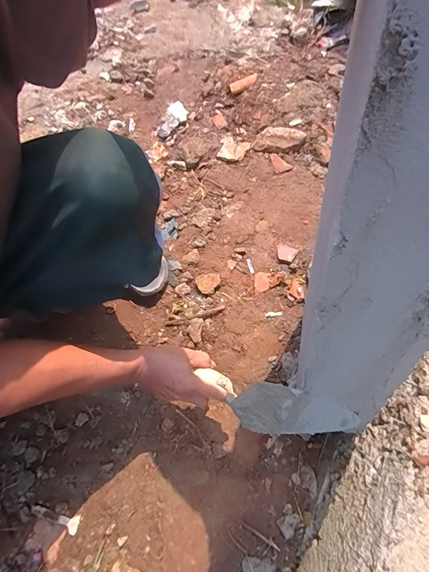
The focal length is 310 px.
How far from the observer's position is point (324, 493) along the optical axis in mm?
460

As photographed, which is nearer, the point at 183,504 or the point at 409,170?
the point at 409,170

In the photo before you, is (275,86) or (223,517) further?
(275,86)

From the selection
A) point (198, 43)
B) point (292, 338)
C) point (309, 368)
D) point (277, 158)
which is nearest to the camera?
point (309, 368)

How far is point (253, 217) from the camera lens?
677 millimetres

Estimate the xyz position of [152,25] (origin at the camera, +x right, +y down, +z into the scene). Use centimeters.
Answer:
(-21.4, -90.4, 106.1)

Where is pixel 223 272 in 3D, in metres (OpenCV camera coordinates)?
(0.018, -0.027, 0.626)

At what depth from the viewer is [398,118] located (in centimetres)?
15.3

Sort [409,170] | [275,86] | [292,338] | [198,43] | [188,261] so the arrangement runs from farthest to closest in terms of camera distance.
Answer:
[198,43], [275,86], [188,261], [292,338], [409,170]

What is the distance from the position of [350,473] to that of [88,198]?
0.49 metres

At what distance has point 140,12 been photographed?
1.10 m

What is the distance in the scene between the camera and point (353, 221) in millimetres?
201

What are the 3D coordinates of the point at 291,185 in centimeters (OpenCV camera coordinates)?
(17.6, -22.9, 69.6)

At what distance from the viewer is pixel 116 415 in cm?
54.2

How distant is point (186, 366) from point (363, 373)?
0.23m

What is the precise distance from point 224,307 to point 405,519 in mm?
386

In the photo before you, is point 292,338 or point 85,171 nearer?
point 85,171

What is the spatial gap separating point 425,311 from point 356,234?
0.10 m

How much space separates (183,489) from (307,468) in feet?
0.67

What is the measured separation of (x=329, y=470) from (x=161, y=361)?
1.044 feet

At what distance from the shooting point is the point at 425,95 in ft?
0.47

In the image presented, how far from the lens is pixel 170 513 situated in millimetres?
453

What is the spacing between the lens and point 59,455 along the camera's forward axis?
51.0 centimetres
